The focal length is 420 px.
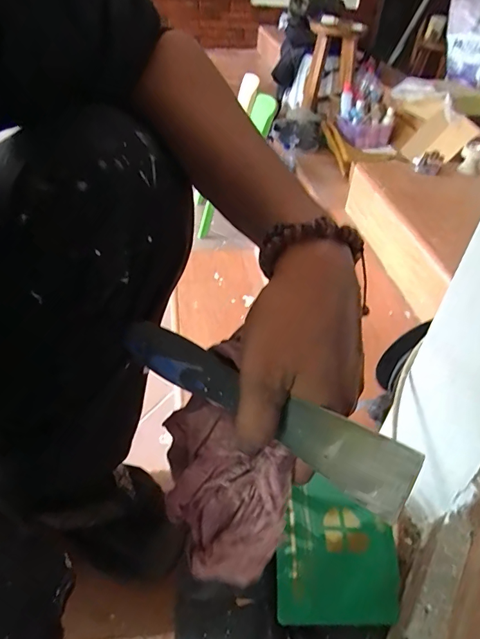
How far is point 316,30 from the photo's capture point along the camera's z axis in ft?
7.286

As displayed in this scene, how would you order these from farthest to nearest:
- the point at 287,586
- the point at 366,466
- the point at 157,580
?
the point at 157,580
the point at 287,586
the point at 366,466

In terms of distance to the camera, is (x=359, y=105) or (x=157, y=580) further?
(x=359, y=105)

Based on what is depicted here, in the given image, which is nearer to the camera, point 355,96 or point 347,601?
point 347,601

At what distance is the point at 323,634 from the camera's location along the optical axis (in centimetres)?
44.7

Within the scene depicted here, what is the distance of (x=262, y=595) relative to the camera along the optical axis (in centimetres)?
43.8

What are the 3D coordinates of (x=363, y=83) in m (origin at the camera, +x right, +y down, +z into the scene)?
(0.680, -1.302, 2.320)

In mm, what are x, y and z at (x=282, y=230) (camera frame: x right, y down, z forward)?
(23, -49, 230)

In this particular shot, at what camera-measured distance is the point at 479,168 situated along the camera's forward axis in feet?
4.391

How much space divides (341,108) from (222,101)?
2.185 meters

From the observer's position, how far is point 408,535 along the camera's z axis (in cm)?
54.6

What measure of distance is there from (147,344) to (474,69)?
2.504 metres

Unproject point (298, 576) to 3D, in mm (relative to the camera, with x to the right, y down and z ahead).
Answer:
(59, 262, 428)

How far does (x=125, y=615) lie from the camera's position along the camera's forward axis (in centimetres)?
46.6

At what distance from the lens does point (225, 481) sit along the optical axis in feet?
0.834

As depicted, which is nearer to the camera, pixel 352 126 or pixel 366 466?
pixel 366 466

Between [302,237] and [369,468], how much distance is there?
125mm

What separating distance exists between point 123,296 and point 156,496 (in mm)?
351

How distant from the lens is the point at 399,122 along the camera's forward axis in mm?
1968

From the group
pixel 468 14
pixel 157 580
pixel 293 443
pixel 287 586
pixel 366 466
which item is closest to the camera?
pixel 366 466

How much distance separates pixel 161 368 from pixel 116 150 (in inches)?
5.54

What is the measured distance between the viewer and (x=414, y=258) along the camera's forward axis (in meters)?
1.101

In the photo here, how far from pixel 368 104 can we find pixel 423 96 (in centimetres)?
48.1
